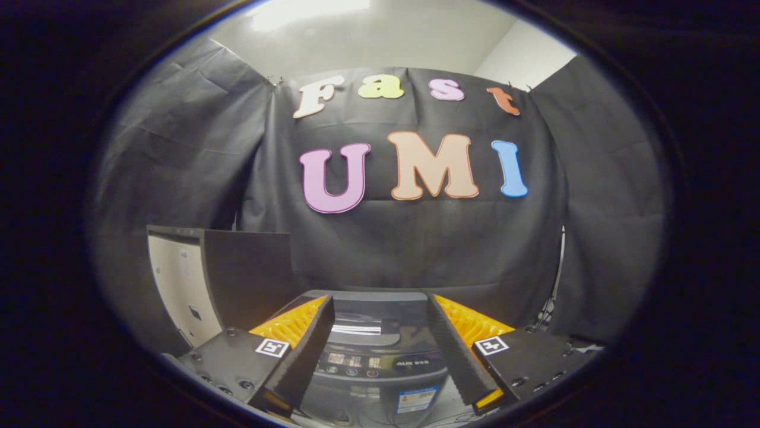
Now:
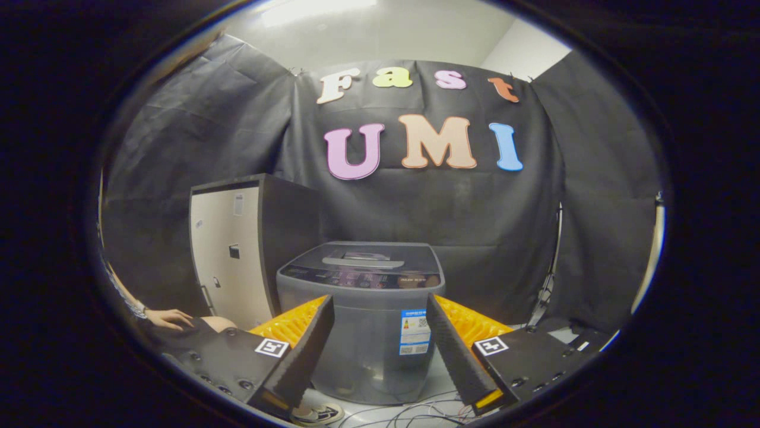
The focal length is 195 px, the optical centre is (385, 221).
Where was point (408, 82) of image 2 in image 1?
[399, 92]
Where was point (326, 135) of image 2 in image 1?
[302, 158]
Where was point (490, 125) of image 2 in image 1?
[493, 143]
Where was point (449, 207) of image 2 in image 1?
[447, 245]
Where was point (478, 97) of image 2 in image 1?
[478, 110]
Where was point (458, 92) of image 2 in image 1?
[456, 104]
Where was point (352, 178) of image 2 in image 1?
[333, 211]
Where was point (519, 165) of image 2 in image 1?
[524, 190]
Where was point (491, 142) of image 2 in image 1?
[494, 164]
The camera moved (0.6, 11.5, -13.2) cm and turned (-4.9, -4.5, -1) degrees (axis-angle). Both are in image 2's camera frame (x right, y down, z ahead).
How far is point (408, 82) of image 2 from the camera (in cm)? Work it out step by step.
Match in image 1: (399, 92)
Lens distortion: too large to triangulate
Depth ≈ 79.9 cm
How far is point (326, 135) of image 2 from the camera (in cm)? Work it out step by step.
Match in image 1: (302, 158)
Lens distortion: too large to triangulate
Depth ≈ 86.5 cm
